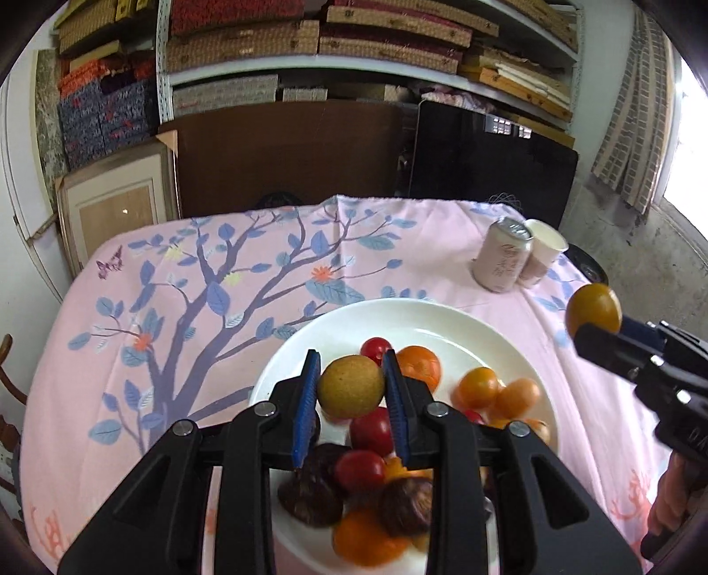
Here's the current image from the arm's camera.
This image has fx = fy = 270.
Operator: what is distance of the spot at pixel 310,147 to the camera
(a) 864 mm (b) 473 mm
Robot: (a) 864 mm
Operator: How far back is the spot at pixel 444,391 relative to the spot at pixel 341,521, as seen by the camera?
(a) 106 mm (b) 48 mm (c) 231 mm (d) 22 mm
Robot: (a) 106 mm
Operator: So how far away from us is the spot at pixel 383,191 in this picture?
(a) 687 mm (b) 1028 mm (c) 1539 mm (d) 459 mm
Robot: (b) 1028 mm
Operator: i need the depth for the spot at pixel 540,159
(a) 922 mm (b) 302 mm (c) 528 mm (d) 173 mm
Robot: (a) 922 mm
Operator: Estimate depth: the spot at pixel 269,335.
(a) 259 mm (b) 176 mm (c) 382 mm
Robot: (a) 259 mm
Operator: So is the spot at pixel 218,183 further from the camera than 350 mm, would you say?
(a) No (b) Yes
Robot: (b) Yes
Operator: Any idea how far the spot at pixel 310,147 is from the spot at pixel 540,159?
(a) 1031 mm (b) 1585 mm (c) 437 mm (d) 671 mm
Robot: (a) 1031 mm
